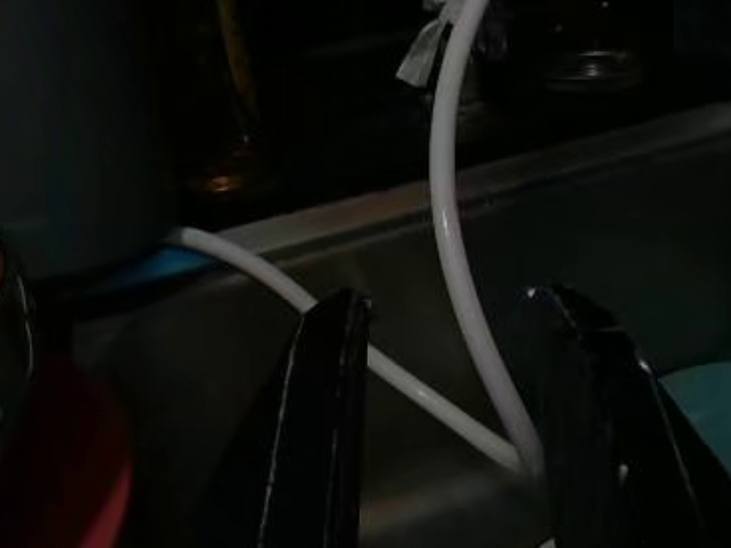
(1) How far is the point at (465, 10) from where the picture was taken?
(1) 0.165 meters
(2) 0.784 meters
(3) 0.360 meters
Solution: 3
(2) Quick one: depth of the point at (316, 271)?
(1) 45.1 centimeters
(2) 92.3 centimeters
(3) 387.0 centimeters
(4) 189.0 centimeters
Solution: 1
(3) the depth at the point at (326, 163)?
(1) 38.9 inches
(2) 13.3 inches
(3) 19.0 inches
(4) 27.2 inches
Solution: 3
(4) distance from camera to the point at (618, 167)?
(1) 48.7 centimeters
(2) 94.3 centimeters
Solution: 1
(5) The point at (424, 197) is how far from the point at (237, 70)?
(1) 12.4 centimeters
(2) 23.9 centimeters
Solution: 1
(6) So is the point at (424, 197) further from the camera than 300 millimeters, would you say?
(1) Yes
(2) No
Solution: 1
